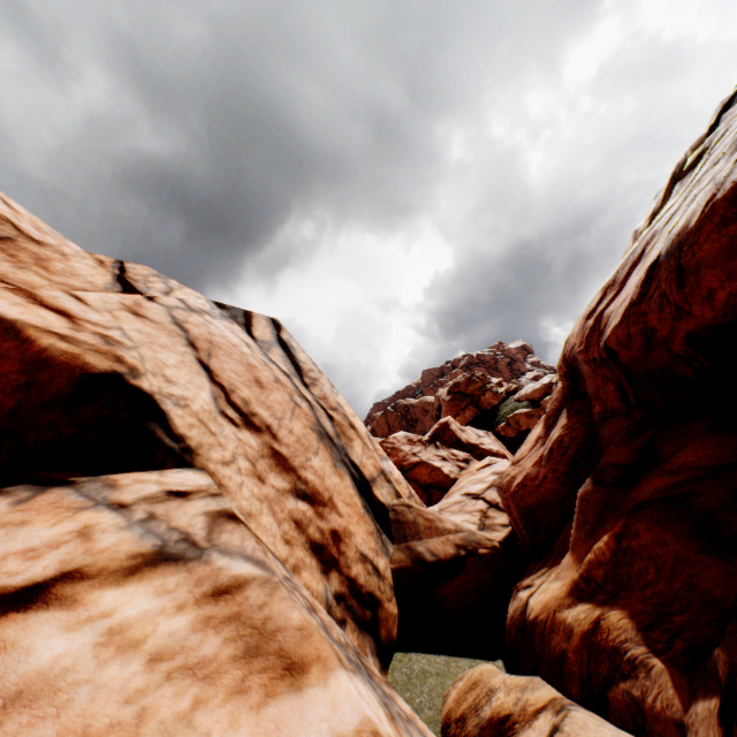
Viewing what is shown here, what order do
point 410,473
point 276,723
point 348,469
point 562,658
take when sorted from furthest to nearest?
point 410,473 → point 348,469 → point 562,658 → point 276,723

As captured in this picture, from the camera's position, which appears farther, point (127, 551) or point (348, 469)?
point (348, 469)

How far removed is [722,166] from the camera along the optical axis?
18.5ft

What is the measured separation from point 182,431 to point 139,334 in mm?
2415

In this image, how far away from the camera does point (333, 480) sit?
11.0 metres

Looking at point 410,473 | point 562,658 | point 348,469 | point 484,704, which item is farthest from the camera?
point 410,473

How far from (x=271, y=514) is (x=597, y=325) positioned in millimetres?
8176

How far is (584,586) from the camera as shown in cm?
623

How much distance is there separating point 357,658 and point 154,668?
2054mm

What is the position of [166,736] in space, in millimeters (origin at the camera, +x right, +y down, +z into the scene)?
(-1393, 2535, 2539)

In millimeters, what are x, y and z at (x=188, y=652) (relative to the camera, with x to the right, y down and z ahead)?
(-1525, 2403, 3119)

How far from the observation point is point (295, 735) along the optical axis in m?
2.65

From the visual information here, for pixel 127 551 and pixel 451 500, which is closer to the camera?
pixel 127 551

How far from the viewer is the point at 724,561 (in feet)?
14.9

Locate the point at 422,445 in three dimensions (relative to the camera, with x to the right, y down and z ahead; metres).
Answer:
(4.12, 5.89, 28.36)

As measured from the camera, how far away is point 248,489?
302 inches

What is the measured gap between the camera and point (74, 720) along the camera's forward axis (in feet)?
8.30

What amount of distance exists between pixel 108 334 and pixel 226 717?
656cm

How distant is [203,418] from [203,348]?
2567 mm

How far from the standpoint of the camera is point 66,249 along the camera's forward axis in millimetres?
10070

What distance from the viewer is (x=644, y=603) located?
515 centimetres

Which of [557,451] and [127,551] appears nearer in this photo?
[127,551]

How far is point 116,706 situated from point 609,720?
5.60 meters
